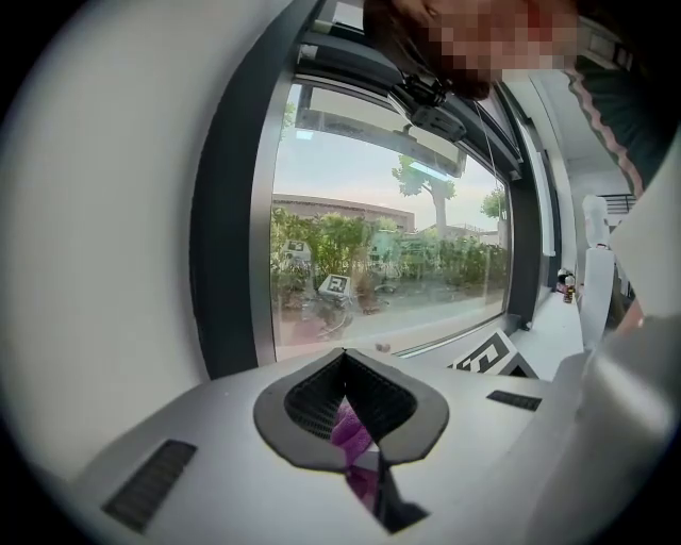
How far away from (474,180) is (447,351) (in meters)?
0.493

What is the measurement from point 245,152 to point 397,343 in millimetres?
381

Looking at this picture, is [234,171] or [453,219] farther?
[453,219]

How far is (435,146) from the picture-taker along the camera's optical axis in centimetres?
30.7

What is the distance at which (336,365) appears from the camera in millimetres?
92

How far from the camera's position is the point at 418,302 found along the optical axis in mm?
332

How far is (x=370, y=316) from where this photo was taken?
300mm

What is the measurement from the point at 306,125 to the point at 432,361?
50.0cm

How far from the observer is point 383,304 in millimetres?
306

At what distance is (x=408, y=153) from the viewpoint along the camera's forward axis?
28.7 cm

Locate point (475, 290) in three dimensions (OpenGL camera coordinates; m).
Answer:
(0.410, -0.059, -0.411)

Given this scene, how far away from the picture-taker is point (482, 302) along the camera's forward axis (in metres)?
0.434

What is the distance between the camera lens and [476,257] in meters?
0.399

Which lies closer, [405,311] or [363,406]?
[363,406]

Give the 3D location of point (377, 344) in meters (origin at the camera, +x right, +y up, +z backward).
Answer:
(0.071, -0.148, -0.303)

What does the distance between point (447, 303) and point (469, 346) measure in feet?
0.393

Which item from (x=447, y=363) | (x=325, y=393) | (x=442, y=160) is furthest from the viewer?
(x=442, y=160)
